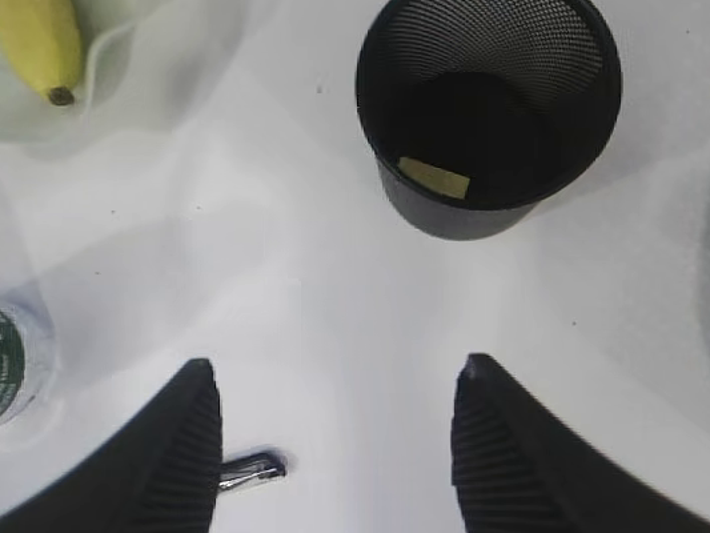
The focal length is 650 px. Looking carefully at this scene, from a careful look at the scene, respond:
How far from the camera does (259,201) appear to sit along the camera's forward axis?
319mm

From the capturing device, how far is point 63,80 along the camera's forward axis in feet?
0.978

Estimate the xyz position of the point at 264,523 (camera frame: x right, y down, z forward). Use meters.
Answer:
(-0.042, 0.119, 0.309)

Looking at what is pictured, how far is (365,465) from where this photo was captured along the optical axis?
30.6cm

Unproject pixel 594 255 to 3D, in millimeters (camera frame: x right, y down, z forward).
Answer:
(108, -5, 298)

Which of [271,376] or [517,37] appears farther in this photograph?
[271,376]

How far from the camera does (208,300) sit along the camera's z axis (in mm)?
319

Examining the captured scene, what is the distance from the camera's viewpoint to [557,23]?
0.222 metres

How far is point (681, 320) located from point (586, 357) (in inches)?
1.70

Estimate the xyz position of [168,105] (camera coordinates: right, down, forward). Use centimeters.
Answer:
(-9.5, -8.2, 32.8)

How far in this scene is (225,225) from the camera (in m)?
0.321

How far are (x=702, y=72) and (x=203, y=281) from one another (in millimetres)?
251

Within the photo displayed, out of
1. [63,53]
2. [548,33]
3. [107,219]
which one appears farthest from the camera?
[107,219]

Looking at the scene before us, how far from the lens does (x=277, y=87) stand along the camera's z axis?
32.1 centimetres

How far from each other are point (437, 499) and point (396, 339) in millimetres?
73

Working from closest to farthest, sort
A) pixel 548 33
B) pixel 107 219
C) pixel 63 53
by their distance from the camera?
pixel 548 33 → pixel 63 53 → pixel 107 219

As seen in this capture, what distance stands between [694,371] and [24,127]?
34.4 centimetres

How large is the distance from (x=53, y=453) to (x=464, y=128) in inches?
10.01

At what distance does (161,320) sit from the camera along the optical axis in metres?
0.322

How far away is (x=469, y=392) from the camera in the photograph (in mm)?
106

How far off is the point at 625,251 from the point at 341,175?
0.134 meters

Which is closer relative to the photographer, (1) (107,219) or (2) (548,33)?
(2) (548,33)
